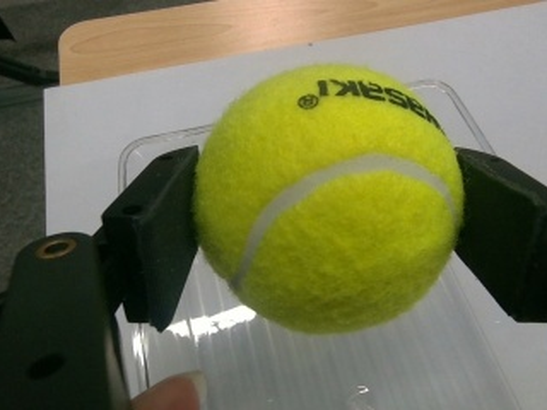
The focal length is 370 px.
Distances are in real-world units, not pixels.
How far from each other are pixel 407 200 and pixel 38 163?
1491mm

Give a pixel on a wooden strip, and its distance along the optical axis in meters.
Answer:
(221, 33), 0.329 meters

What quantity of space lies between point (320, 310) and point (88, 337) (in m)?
0.039

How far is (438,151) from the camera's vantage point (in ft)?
0.226

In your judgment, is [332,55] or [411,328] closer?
[411,328]

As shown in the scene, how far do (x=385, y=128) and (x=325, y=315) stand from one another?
0.037m

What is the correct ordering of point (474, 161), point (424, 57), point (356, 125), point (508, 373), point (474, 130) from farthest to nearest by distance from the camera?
1. point (424, 57)
2. point (474, 130)
3. point (508, 373)
4. point (474, 161)
5. point (356, 125)

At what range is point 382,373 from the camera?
18.3cm

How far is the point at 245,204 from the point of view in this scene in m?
0.067

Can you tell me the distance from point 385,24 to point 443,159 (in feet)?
1.037

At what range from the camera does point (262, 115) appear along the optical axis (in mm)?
68

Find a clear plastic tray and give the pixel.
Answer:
[416,366]

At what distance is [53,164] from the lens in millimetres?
247

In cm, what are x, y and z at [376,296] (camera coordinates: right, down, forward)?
(2.0, 1.8, 7.0)

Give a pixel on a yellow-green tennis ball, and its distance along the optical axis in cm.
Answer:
[327, 197], 6.0 cm

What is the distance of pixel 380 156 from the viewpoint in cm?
6.1

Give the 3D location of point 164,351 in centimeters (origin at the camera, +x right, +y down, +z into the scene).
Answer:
(-5.3, 7.3, 18.8)

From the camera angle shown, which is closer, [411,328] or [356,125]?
[356,125]

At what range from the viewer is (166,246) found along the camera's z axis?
8.1cm

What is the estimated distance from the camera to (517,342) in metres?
0.188
